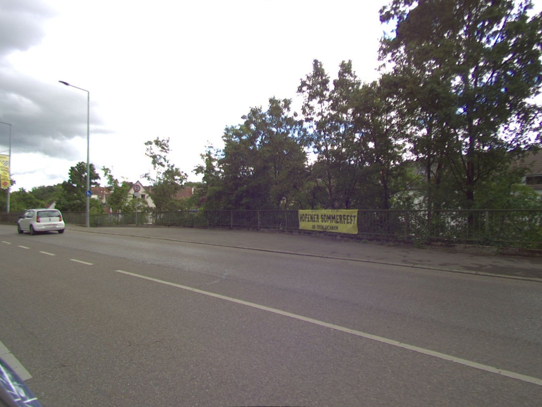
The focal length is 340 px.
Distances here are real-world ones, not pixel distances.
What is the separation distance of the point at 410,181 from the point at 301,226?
6.37m

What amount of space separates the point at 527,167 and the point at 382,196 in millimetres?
7249

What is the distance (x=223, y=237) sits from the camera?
16.5 m

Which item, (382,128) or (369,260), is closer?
(369,260)

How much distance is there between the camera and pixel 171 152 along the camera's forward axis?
110 ft

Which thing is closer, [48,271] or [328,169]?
[48,271]

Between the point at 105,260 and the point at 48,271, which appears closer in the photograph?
the point at 48,271

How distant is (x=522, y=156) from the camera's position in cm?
1017

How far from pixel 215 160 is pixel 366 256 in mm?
15761

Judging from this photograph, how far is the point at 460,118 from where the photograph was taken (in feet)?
31.7

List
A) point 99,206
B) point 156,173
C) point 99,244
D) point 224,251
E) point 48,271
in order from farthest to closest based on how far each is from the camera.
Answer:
point 99,206
point 156,173
point 99,244
point 224,251
point 48,271

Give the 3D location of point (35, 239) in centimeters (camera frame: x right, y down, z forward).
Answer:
(-1224, 183, 1754)

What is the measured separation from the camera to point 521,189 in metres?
9.36

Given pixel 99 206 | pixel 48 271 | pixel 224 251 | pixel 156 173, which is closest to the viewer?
pixel 48 271

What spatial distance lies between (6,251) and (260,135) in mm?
12934

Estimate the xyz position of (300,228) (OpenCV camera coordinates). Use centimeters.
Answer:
(171, 136, 1930)

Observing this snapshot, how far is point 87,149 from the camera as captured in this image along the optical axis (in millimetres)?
25811

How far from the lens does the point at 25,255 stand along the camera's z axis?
11453 millimetres

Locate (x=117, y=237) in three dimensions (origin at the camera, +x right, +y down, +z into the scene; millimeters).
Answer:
(-7944, 1704, 17422)

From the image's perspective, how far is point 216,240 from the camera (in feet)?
47.3

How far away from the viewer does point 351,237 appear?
13286 millimetres

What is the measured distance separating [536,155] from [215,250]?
10354 mm

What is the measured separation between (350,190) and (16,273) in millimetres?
15137
